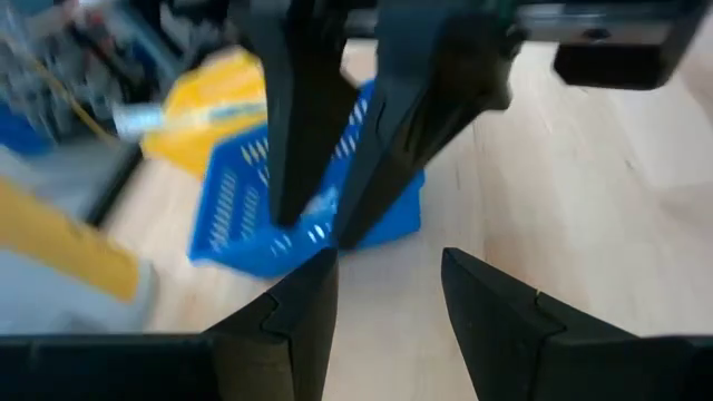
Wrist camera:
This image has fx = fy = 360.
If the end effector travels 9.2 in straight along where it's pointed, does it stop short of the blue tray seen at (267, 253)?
No.
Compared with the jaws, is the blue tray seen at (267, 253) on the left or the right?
left
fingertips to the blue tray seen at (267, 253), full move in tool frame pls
Left 2.7 in, down 2.1 in, forward 4.3 in.
